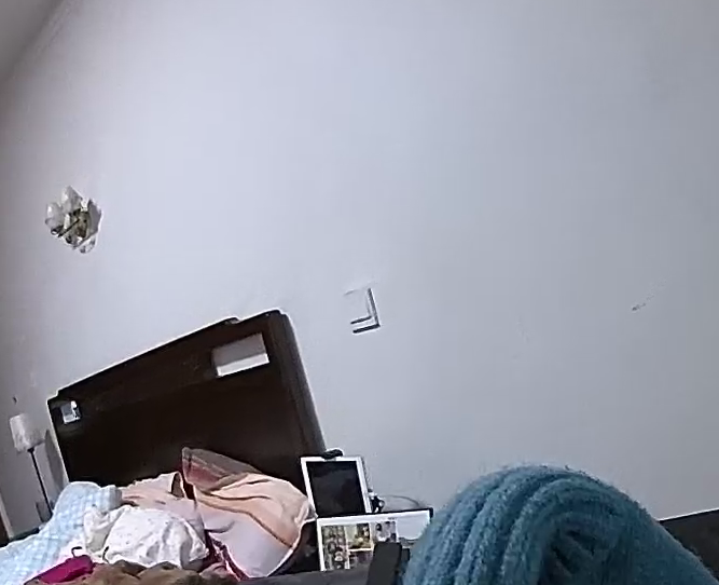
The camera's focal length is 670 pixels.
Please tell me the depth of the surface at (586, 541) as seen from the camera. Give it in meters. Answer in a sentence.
The surface at (586, 541) sits about 0.10 meters away.
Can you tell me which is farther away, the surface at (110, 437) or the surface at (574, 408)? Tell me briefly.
Farther: the surface at (110, 437)
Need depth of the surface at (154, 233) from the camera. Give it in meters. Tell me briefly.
Estimated at 2.06 meters.
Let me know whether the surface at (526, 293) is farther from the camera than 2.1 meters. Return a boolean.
False
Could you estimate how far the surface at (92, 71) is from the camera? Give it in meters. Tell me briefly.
Approximately 2.27 meters.
